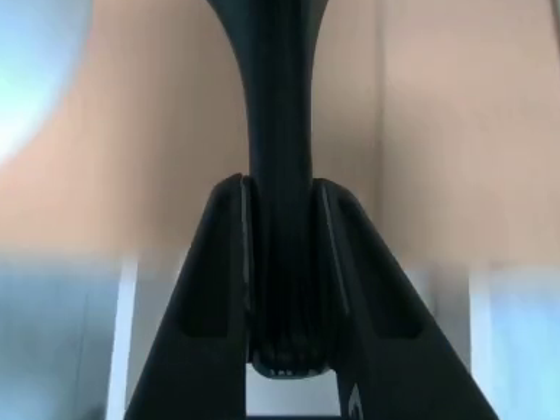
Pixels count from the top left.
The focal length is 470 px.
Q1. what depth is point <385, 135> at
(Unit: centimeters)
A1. 20.3 cm

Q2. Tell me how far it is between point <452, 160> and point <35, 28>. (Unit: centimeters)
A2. 18.4 cm

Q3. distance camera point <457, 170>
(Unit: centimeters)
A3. 19.5 cm

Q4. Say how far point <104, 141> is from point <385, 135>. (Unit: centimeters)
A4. 12.7 cm

